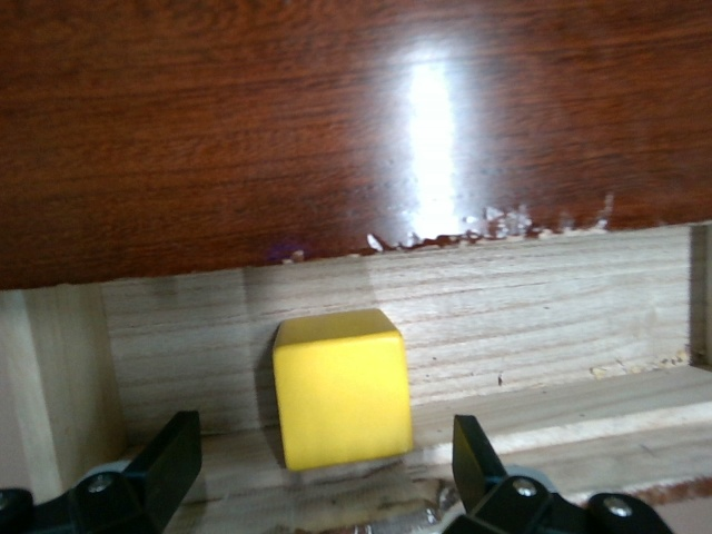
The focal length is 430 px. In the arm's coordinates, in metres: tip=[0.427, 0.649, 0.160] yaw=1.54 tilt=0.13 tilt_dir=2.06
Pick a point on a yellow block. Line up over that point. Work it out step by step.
Yellow block: pixel (339, 362)
Where the gripper would land: (330, 425)
Gap right in the image ≈ 0.003 m
Gap up in the image ≈ 0.026 m
Image right, in the arm's axes = (cos(yaw), sin(yaw)) = (cos(1.54), sin(1.54)) = (0.031, 1.000)
Image up, in the arm's axes = (-sin(yaw), cos(yaw)) = (-1.000, 0.031)
Move = gap right × image right + gap up × image up = 0.003 × (0.031, 1.000) + 0.026 × (-1.000, 0.031) = (-0.026, 0.004) m
Target = tip + move = (0.427, 0.649) + (-0.026, 0.004) = (0.401, 0.653) m
Length of the move = √((-0.026)² + 0.004²) = 0.026 m
Lined up already (within 0.02 m)? 0.026 ≥ 0.02, so no
